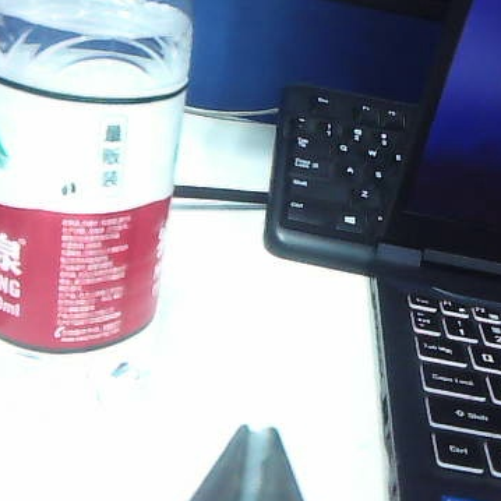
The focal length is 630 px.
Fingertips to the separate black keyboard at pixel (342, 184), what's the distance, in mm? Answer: 300
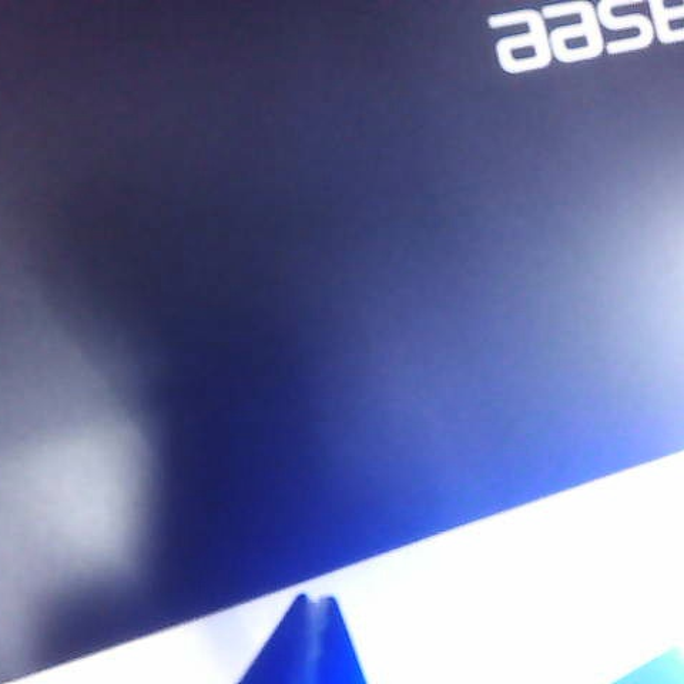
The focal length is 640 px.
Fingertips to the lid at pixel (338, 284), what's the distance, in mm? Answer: 47
